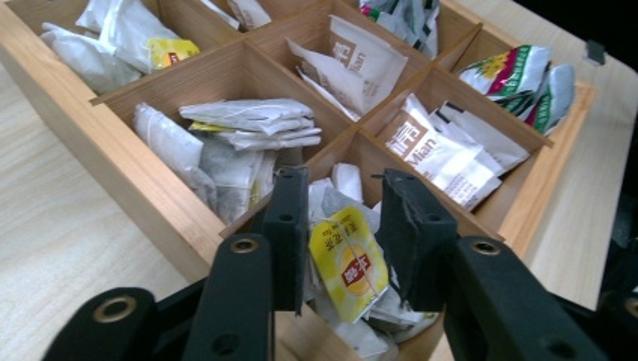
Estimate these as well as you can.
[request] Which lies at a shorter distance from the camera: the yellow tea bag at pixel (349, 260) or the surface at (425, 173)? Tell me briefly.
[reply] It's the yellow tea bag at pixel (349, 260).
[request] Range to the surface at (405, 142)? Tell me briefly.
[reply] The camera is 16.5 cm from the surface at (405, 142).
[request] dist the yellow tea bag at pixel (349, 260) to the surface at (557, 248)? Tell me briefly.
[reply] Around 19.4 cm.
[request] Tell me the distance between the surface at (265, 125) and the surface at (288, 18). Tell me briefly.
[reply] It comes to 8.3 cm.
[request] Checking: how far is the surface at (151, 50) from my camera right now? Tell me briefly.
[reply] Looks like 14.4 cm.
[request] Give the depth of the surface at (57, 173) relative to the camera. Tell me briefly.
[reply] 17.6 cm.
